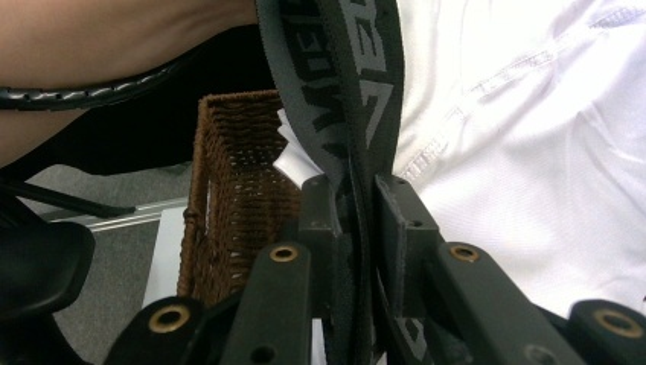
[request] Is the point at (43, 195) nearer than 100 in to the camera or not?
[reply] Yes
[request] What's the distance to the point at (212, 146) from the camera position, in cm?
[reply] Approximately 35.9 cm.
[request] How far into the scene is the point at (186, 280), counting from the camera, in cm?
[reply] Depth: 22.0 cm.
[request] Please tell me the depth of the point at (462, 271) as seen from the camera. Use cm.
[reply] It's 6.1 cm away.
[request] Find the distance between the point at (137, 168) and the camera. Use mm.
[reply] Estimated at 1225 mm.
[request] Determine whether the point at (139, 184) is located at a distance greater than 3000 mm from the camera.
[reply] No
